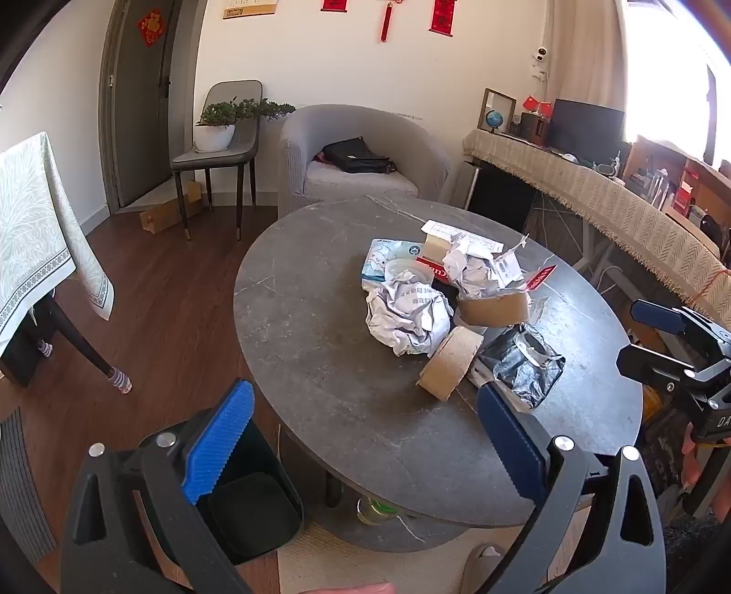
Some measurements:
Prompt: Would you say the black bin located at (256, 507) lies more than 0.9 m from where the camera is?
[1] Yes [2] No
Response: 2

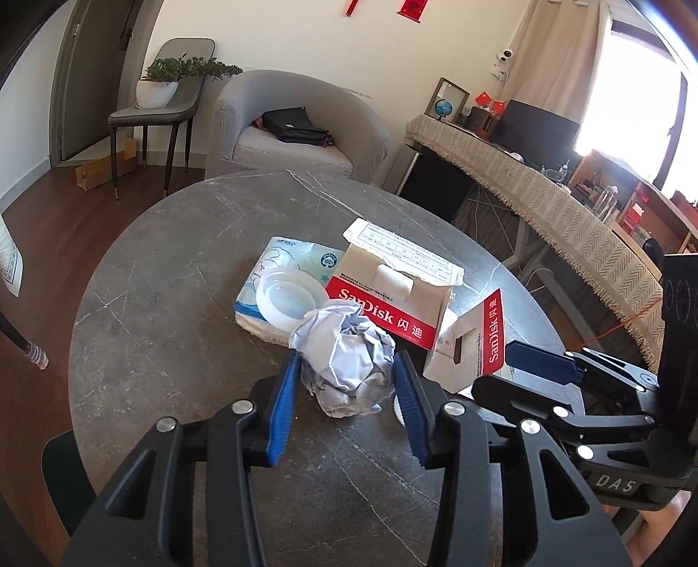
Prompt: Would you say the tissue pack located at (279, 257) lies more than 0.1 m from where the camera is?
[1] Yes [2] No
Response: 1

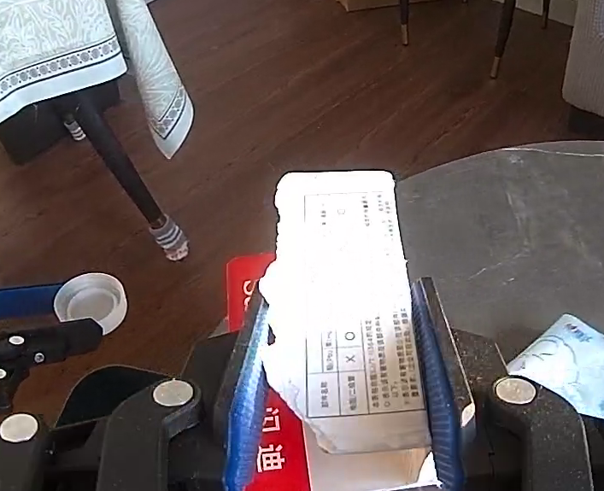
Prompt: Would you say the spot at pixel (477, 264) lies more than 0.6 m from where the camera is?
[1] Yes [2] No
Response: 2

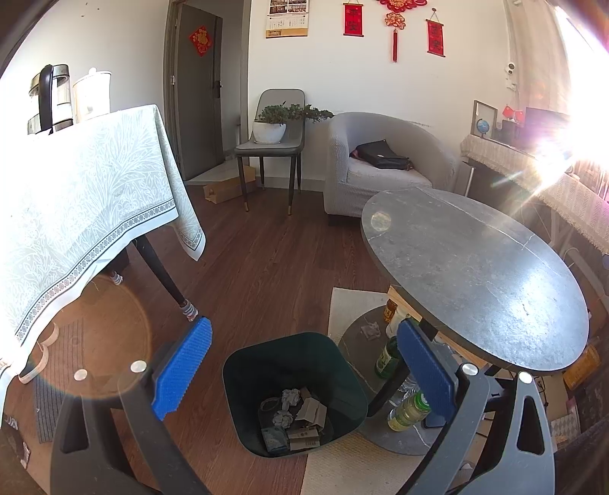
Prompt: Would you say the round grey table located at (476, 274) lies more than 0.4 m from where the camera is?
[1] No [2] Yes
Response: 1

